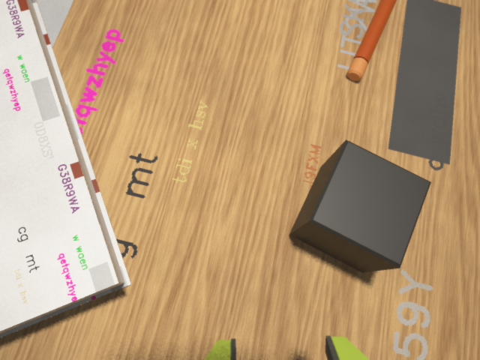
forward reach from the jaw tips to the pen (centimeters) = 12.0
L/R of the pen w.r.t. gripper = right
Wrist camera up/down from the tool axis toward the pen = up
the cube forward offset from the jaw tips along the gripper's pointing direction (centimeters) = 4.2
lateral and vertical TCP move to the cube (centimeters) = right 3.4, up 2.2
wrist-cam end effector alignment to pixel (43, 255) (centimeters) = left 8.1, up 0.8
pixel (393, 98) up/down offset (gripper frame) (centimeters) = up 5.4
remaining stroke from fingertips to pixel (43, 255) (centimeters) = 3.5
